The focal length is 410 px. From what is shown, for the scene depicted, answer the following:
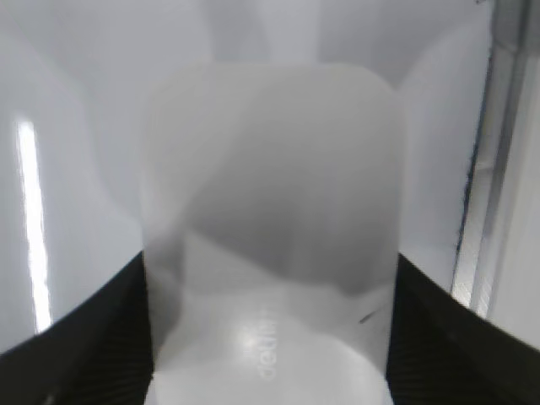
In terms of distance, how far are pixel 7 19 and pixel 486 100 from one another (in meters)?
0.198

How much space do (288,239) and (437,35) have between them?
0.115m

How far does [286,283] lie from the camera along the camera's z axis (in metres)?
0.100

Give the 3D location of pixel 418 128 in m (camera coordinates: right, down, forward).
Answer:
(0.062, -0.025, 0.175)

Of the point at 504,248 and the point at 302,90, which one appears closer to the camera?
the point at 302,90

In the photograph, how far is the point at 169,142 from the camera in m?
0.095

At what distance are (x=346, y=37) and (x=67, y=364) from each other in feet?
0.479

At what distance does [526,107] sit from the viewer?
0.174 m

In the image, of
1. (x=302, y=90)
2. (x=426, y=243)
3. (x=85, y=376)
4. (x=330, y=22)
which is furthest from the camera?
(x=426, y=243)

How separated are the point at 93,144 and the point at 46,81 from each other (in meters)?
0.031

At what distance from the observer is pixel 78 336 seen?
0.248 feet

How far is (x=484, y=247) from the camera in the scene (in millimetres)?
193

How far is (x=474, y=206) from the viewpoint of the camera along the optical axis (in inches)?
7.27

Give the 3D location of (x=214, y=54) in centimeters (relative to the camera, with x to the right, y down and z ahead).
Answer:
(-2.3, -5.4, 16.9)

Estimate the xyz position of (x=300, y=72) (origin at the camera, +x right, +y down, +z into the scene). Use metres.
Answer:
(0.007, -0.026, 0.095)

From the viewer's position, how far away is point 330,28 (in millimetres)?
165

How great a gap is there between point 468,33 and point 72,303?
0.215 m

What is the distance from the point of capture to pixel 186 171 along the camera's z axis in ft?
0.313

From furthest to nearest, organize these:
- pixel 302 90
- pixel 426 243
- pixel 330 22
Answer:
pixel 426 243 → pixel 330 22 → pixel 302 90

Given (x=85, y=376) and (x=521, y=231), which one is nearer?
(x=85, y=376)

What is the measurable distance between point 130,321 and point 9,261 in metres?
0.145

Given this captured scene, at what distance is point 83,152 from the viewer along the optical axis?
184mm

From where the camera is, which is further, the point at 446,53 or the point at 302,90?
the point at 446,53
